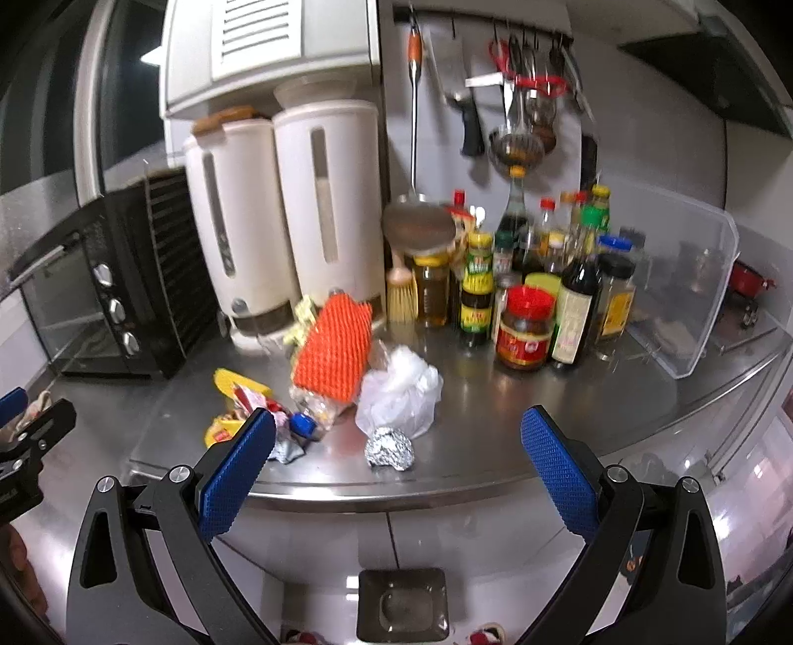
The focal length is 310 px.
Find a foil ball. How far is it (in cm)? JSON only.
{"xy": [390, 449], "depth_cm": 29.4}
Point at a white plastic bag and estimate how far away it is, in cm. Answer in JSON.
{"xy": [402, 392], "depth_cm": 32.2}
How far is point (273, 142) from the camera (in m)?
0.398
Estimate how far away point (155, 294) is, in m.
0.405
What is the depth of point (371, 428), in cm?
32.1
